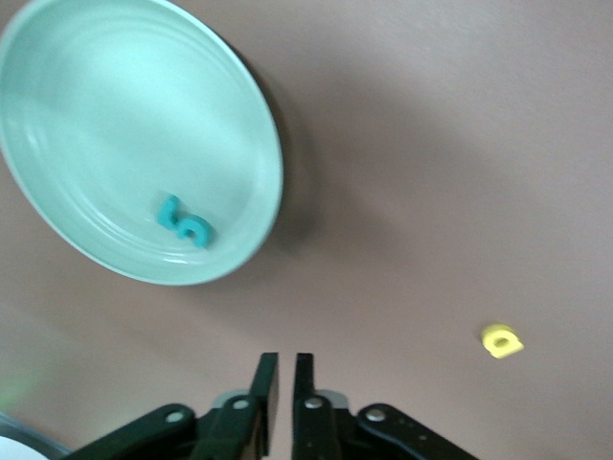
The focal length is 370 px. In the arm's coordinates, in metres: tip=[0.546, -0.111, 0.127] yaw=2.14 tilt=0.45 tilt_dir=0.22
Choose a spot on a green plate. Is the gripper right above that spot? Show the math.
Green plate: pixel (130, 110)
Spot straight below the gripper: (323, 231)
Error right in the image ≈ -0.133 m
Error up in the image ≈ 0.087 m
Image right, in the arm's axes = (cos(yaw), sin(yaw)) = (cos(2.14), sin(2.14)) = (-0.539, 0.842)
Image up, in the arm's axes = (-sin(yaw), cos(yaw)) = (-0.842, -0.539)
Move = error right × image right + error up × image up = -0.133 × (-0.539, 0.842) + 0.087 × (-0.842, -0.539) = (-0.002, -0.159) m
New position = tip + move = (0.546, -0.111) + (-0.002, -0.159) = (0.544, -0.270) m
Length of the move = √((-0.002)² + (-0.159)²) = 0.159 m
Lined up (within 0.02 m)? 0.159 ≥ 0.02, so no
